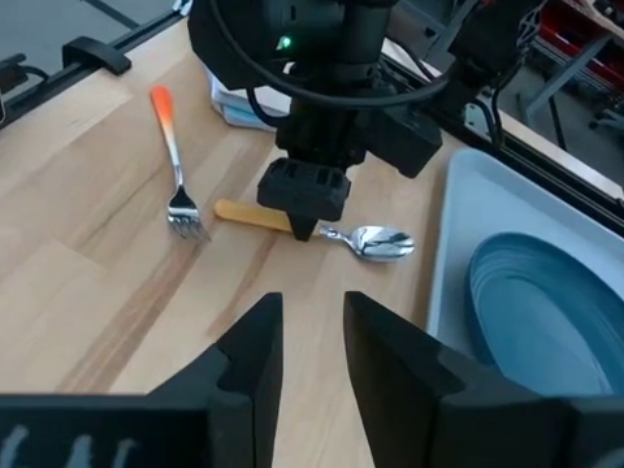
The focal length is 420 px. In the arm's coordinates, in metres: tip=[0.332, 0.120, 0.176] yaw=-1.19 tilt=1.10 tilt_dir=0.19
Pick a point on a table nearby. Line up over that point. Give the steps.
Table nearby: at (100, 189)
Going straight down, the gripper lands at: (183, 462)
Gap right in the image ~ -0.089 m
Gap up in the image ~ 0.179 m
Image right, in the arm's axes = (cos(yaw), sin(yaw)) = (cos(-1.19), sin(-1.19)) = (0.372, -0.928)
Image up, in the arm's axes = (-sin(yaw), cos(yaw)) = (0.928, 0.372)
Move = gap right * image right + gap up * image up = -0.089 * (0.372, -0.928) + 0.179 * (0.928, 0.372) = (0.133, 0.149) m
New position = tip + move = (0.332, 0.120) + (0.133, 0.149) = (0.465, 0.269) m
Distance to move = sqrt(0.133**2 + 0.149**2) = 0.200 m
Lined up to begin with (within 0.02 m)? 0.200 >= 0.02, so no
